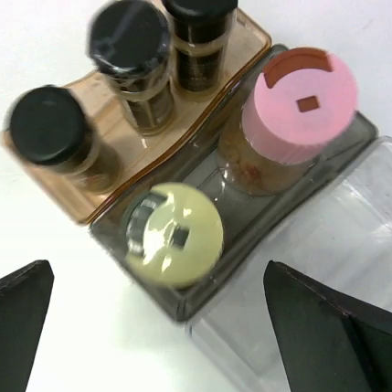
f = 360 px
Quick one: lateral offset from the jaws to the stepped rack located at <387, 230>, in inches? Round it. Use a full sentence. Taken left-right from the claw, the stepped rack located at <387, 230> is located 7 in right.
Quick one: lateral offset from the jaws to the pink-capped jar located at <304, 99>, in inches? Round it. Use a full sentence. Taken left-right from the claw, the pink-capped jar located at <304, 99> is located 3 in right.
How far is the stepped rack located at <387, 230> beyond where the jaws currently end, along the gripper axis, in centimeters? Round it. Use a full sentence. Looking down the gripper's axis, the fingertips are behind the stepped rack located at <387, 230> by 8 cm.
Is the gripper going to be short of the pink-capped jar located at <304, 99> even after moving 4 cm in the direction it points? yes
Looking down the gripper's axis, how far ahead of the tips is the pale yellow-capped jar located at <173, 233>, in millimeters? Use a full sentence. In the pointing direction, the distance still to close between the jaws and the pale yellow-capped jar located at <173, 233> is 18 mm.
